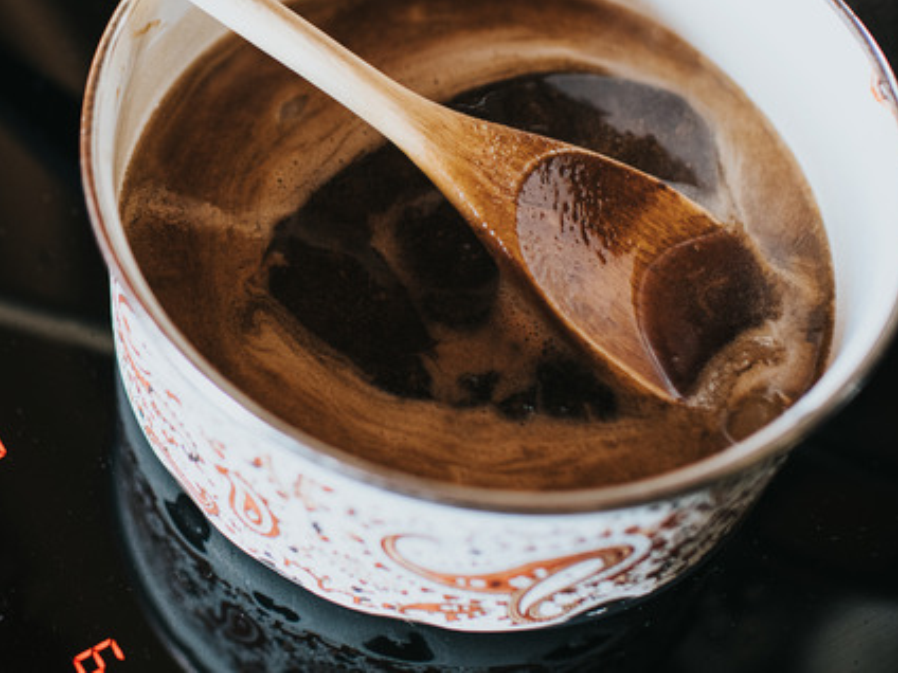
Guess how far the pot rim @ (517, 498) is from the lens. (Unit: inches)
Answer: 14.7 inches.
